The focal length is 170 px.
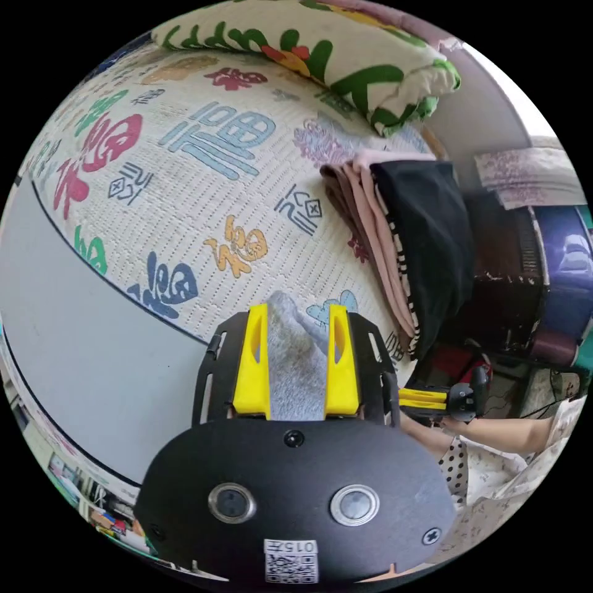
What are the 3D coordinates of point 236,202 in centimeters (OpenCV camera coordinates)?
(-9.6, -15.4, 22.9)

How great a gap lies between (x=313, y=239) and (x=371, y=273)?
14.6 centimetres

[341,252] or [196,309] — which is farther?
[341,252]

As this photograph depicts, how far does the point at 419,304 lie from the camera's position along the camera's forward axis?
0.33 meters

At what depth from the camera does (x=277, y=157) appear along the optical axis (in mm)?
243

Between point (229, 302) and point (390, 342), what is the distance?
0.38 m

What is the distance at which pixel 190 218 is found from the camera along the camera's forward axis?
0.21 meters

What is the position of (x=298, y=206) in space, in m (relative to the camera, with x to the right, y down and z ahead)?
(0.000, -0.163, 0.267)

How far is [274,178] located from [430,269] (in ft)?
1.12

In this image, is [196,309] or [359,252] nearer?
[196,309]

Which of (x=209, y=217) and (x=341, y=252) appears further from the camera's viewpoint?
(x=341, y=252)

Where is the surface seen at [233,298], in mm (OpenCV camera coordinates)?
(-95, -7, 243)

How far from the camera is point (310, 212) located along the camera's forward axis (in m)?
0.28

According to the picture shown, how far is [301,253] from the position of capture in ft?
0.91

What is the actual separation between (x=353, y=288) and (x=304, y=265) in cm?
10.9

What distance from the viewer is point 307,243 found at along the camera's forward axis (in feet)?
0.92

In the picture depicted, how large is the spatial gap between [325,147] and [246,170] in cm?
18.4

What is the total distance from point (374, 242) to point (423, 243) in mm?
98

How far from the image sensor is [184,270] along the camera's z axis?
0.695 feet

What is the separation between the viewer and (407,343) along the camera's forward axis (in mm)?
398

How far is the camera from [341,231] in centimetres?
30.4
